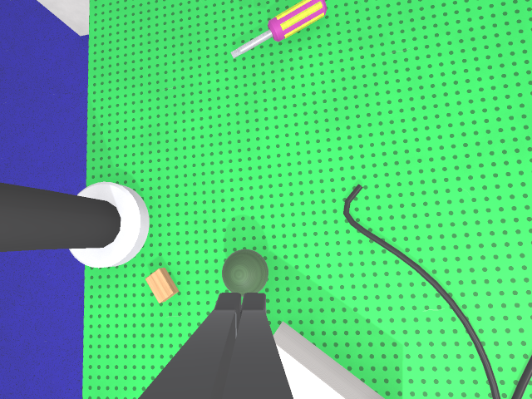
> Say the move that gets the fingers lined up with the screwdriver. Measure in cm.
Move 2.6 cm to the right and 18.2 cm up to align with the screwdriver.
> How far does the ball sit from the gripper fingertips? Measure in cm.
Distance is 15.0 cm.
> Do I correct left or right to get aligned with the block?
Going by the photo, left.
